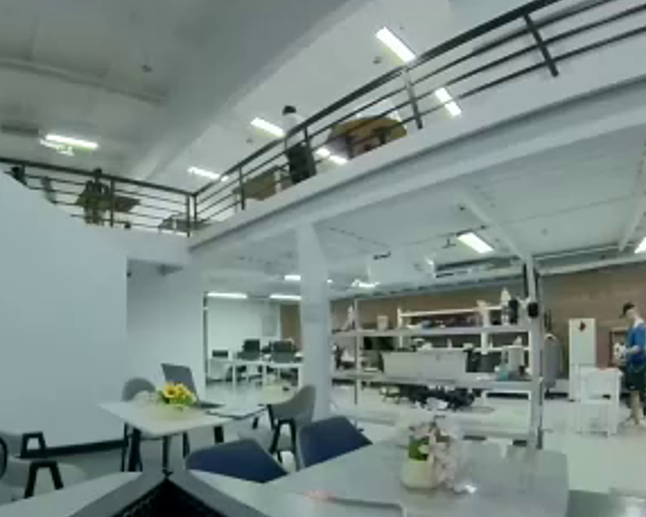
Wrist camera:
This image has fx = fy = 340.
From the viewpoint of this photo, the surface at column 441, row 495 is 77.1 centimetres away.
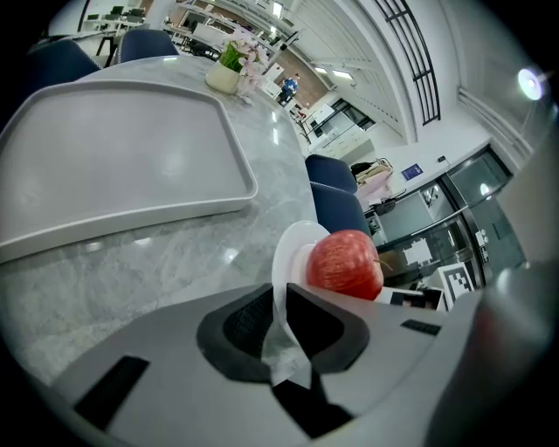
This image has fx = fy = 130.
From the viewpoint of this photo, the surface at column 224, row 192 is 16.5 centimetres away.
